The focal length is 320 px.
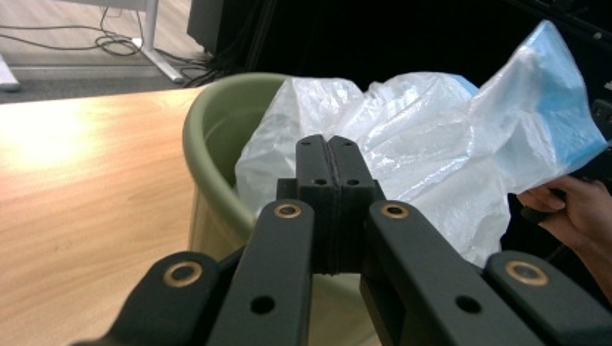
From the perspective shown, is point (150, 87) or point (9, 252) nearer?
point (9, 252)

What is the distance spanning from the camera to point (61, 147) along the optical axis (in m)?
0.378

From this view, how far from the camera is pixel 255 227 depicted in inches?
2.80

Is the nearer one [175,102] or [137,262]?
[137,262]

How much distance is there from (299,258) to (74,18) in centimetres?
254.2

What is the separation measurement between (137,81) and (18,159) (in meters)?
1.544

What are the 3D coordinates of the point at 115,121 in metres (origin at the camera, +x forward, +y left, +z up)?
(0.451, 0.271, 0.074)

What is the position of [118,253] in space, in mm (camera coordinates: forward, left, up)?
(307, 182, -78)

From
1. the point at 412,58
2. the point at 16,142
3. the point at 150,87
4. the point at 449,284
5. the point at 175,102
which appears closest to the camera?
the point at 449,284

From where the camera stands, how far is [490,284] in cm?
5.9

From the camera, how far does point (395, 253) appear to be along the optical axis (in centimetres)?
6.4

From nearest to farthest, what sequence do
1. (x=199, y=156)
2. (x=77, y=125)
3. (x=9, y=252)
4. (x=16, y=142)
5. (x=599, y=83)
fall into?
(x=199, y=156), (x=9, y=252), (x=16, y=142), (x=77, y=125), (x=599, y=83)

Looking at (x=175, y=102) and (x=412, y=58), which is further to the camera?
(x=412, y=58)

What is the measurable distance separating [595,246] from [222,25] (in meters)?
1.872

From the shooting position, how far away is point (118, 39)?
193.1 cm

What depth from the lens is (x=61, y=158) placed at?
36.6 centimetres

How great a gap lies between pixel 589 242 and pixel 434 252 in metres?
0.416

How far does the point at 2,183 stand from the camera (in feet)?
1.037

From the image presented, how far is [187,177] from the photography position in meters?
0.422

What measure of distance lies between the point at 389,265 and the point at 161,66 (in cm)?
209.9

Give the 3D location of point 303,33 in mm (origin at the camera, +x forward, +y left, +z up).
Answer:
(1595, 11, 701)

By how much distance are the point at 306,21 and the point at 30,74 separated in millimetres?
1281

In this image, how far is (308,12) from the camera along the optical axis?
152.7 cm
